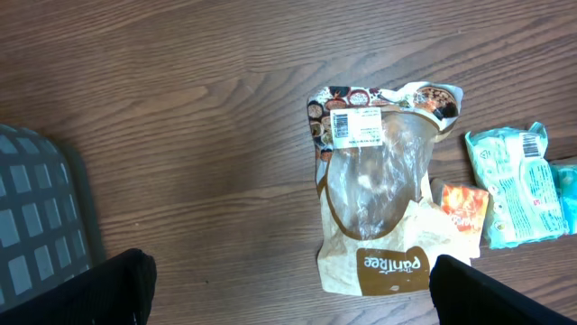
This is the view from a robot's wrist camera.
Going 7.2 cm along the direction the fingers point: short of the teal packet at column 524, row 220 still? yes
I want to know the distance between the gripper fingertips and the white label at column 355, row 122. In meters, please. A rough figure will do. Distance is 0.21 m.
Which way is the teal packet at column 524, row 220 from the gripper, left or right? Looks like right.
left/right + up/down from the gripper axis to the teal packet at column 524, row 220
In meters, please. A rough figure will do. Go 0.24 m to the right and 0.11 m down.
